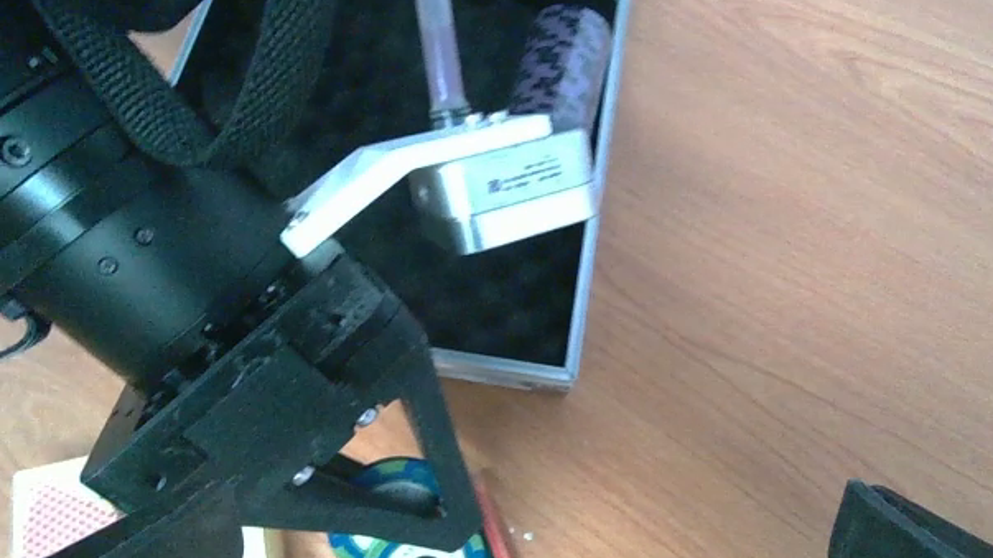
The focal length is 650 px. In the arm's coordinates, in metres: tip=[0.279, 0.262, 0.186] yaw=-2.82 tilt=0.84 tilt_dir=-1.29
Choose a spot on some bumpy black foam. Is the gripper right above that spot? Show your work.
Bumpy black foam: at (499, 302)
Spot straight below the gripper: (520, 541)
Gap right in the picture ≈ -0.010 m
Gap up in the picture ≈ 0.095 m
Picture right, in the arm's axes = (cos(yaw), sin(yaw)) = (cos(-2.82), sin(-2.82)) = (-0.949, -0.316)
Picture up, in the arm's axes = (-sin(yaw), cos(yaw)) = (0.316, -0.949)
Move = gap right * picture right + gap up * picture up = -0.010 * (-0.949, -0.316) + 0.095 * (0.316, -0.949) = (0.040, -0.087) m
Goal = tip + move = (0.279, 0.262) + (0.040, -0.087) = (0.319, 0.175) m
Length of the move = sqrt(0.040^2 + (-0.087)^2) = 0.096 m
Lined up (within 0.02 m)? 0.096 >= 0.02, so no
